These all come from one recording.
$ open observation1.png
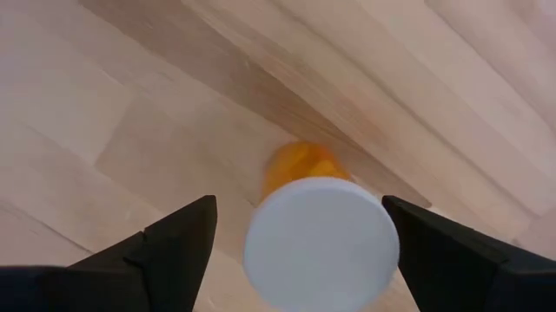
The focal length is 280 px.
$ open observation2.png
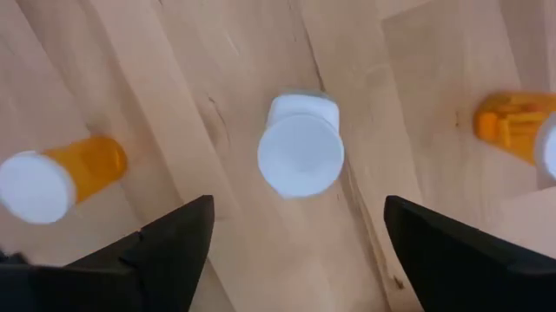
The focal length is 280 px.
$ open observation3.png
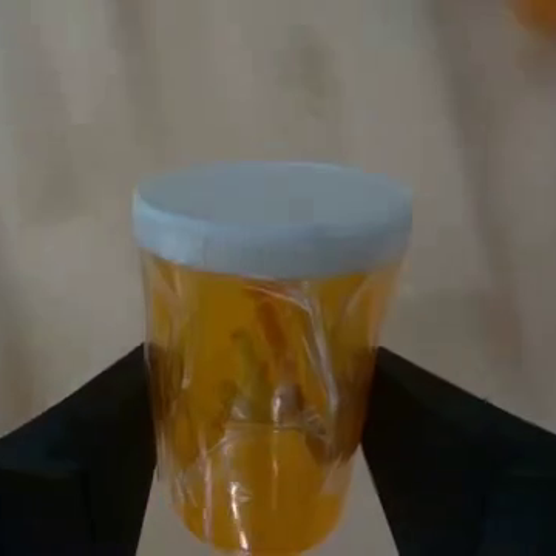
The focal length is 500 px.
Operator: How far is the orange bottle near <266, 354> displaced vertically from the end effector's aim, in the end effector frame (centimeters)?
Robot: up 2.0
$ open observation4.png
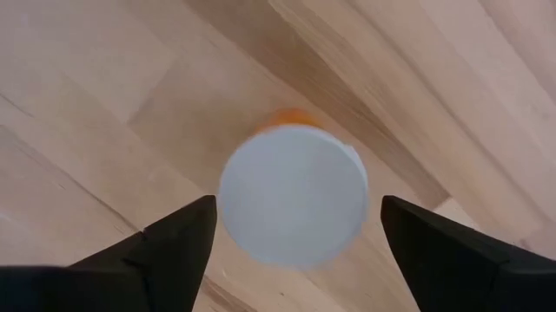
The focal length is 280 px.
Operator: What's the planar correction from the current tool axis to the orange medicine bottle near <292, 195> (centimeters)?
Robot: left 0.6, up 1.6
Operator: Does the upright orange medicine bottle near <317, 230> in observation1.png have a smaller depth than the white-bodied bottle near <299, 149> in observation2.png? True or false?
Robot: true
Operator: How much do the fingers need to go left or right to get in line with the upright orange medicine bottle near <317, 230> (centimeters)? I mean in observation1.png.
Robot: right 0.1
